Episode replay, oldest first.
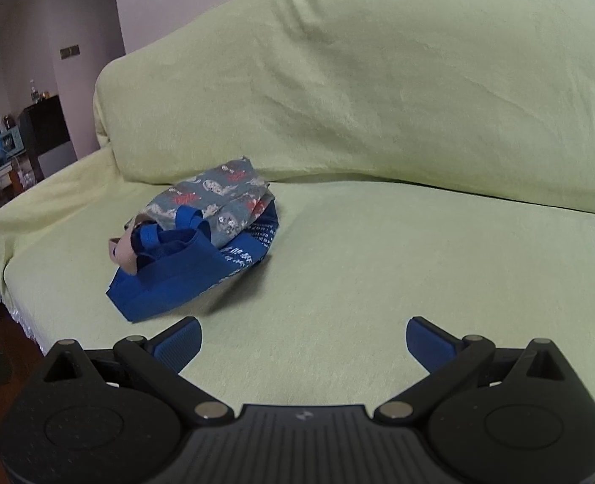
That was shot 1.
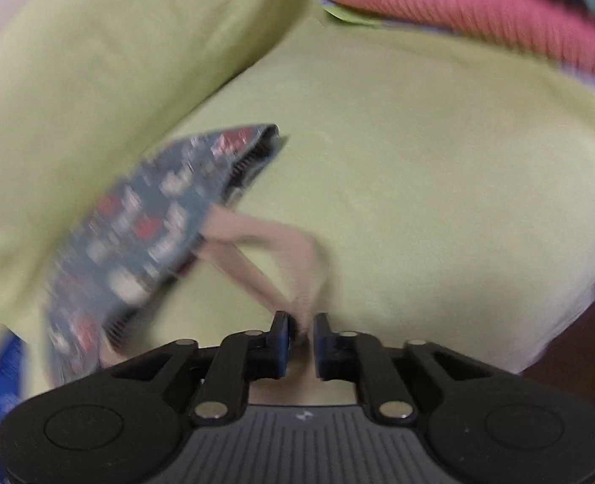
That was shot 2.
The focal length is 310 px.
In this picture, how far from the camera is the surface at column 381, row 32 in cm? Roughly 40.2cm.
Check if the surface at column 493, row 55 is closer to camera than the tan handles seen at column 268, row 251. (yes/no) No
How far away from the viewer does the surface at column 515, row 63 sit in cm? The depth is 25.2cm.
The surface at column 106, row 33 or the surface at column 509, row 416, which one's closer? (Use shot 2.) That's the surface at column 509, row 416.
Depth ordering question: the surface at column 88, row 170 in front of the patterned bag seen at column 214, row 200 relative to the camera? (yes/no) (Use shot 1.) No
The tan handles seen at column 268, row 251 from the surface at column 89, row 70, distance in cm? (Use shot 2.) About 47.4cm, straight-line.
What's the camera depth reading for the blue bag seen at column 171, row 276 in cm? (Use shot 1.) 34.5cm.
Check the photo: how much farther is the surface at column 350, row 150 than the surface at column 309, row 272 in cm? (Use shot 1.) 19.6cm, approximately.
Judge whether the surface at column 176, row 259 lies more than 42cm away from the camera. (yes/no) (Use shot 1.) No
